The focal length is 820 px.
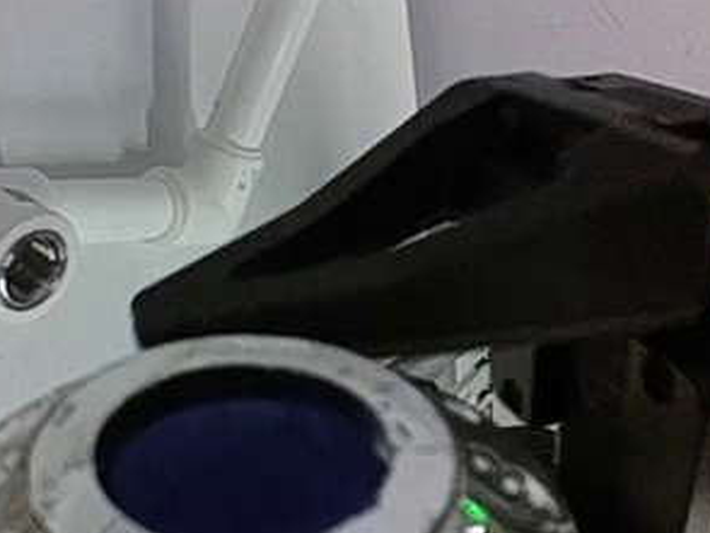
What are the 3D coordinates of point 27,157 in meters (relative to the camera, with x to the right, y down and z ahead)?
(-0.124, -0.041, 0.293)

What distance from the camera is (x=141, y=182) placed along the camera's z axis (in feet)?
1.030

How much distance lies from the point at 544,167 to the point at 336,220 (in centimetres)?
3.5

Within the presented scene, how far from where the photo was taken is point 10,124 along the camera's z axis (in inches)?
11.23

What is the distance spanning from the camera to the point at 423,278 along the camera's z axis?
0.104 m

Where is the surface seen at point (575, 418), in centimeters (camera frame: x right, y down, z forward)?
(4.2, 2.8, 15.0)

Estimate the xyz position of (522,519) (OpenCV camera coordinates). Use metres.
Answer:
(0.018, 0.026, 0.082)

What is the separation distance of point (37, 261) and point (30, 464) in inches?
6.82

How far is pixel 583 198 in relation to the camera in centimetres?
10.3

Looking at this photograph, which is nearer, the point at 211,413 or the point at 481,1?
the point at 211,413

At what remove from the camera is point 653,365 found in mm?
123

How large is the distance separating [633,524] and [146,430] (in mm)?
91

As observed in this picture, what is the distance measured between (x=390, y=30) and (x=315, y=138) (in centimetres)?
12.5

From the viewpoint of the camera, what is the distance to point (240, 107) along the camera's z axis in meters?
0.339

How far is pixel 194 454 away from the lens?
8.0 cm

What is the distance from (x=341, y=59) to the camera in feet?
1.612

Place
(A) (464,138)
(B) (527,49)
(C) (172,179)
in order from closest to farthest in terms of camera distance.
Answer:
(A) (464,138)
(C) (172,179)
(B) (527,49)

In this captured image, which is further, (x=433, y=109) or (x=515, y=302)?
(x=433, y=109)

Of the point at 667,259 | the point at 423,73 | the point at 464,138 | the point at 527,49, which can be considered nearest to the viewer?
the point at 667,259

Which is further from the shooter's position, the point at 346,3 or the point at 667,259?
the point at 346,3

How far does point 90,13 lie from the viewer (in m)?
0.315

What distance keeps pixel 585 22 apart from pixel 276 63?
0.296 m
